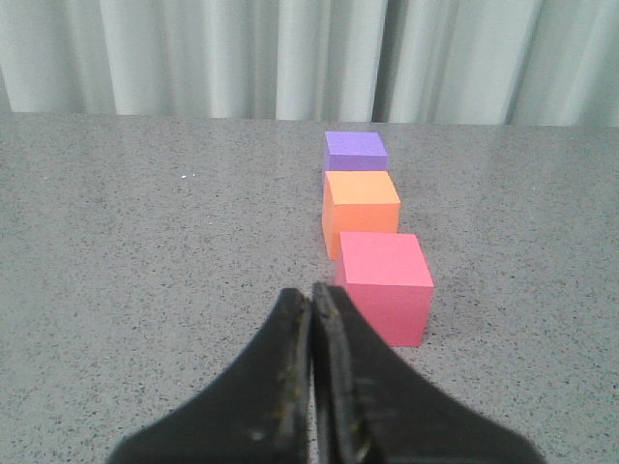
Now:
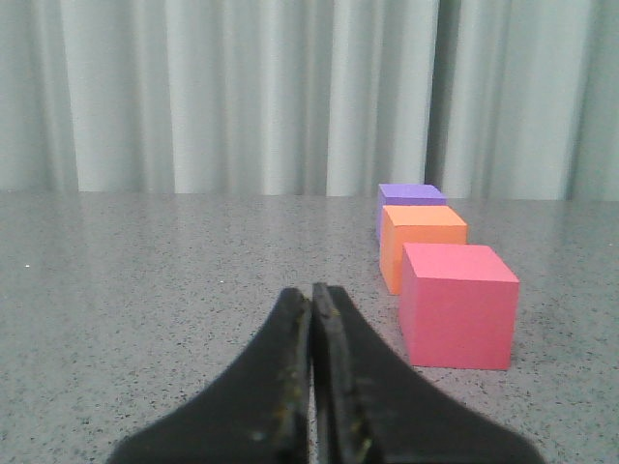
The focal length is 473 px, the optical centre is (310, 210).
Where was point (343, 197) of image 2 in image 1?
[292, 122]
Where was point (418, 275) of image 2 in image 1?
[348, 280]
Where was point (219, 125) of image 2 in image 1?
[158, 40]
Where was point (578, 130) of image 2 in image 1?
[527, 55]
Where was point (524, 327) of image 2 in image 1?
[440, 295]
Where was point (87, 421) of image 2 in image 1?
[60, 421]
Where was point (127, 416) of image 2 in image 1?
[94, 413]
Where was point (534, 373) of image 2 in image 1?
[440, 349]
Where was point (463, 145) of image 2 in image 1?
[414, 69]
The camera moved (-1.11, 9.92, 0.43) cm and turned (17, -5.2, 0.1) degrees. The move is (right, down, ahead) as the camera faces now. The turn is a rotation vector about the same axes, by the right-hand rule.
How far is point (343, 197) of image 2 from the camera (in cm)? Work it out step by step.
Match in image 1: (292, 122)
Lens distortion: small
With the camera's turn undone = (292, 122) rotated by (-17, 5.2, -0.1) degrees = (335, 264)
Parallax in y = 264 - 197 = 67 px
Pixels from centre = 264 - 210 = 54 px
Depth = (focal length * move down - pixels from centre * move ahead) / parallax = (473 * 9.92 - 54 * 0.43) / 67 = (4692.16 - 23.22) / 67 = 4668.94 / 67 = 69.7 cm
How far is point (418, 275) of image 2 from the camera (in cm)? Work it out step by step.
Match in image 1: (348, 280)
Lens distortion: small
With the camera's turn undone = (348, 280) rotated by (-17, 5.2, -0.1) degrees = (398, 437)
Parallax in y = 437 - 275 = 162 px
Pixels from centre = 437 - 210 = 227 px
Depth = (focal length * move down - pixels from centre * move ahead) / parallax = (473 * 9.92 - 227 * 0.43) / 162 = (4692.16 - 97.61) / 162 = 4594.55 / 162 = 28.4 cm
